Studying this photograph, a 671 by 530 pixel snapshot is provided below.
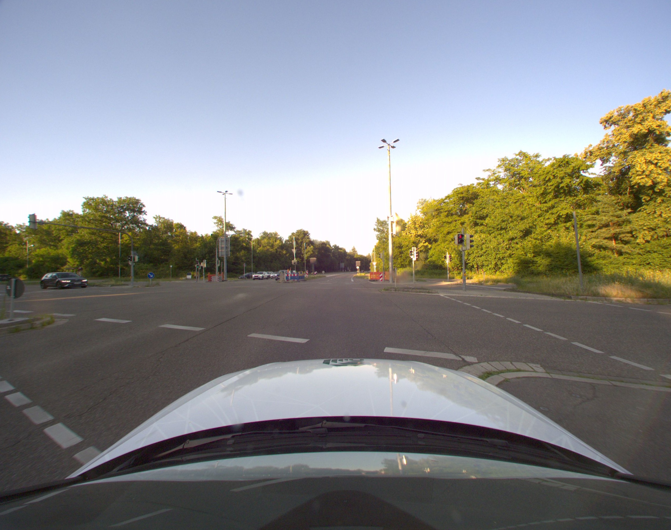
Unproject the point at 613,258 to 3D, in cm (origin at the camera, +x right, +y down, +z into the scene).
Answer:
(2824, -49, 2598)

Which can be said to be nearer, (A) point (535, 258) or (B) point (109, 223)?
(A) point (535, 258)

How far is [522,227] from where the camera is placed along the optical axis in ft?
98.3

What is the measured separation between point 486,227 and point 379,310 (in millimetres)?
37199

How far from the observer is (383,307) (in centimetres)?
896

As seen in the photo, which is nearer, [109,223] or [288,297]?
[288,297]

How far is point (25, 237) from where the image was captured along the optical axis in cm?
7552

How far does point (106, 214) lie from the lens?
5496 cm

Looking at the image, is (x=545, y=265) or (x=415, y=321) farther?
(x=545, y=265)

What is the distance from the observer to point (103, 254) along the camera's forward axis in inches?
2148

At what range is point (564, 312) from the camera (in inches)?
290

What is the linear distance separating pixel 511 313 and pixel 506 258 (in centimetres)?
2851

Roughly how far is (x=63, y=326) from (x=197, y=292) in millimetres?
10092

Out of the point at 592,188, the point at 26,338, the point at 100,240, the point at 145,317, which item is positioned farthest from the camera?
the point at 100,240

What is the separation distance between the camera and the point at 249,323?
273 inches

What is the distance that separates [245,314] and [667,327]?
428 inches

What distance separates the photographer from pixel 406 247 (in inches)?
2057

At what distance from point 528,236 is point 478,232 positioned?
7.33m

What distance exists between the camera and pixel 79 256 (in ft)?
176

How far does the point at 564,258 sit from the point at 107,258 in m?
89.0

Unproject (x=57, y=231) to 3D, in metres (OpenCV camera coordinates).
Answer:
(-80.12, -9.07, 71.22)

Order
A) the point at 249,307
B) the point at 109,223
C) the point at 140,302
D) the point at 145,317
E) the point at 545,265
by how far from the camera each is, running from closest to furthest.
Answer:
the point at 145,317
the point at 249,307
the point at 140,302
the point at 545,265
the point at 109,223

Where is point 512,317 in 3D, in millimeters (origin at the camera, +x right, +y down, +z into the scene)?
(4718, 1473, 6879)
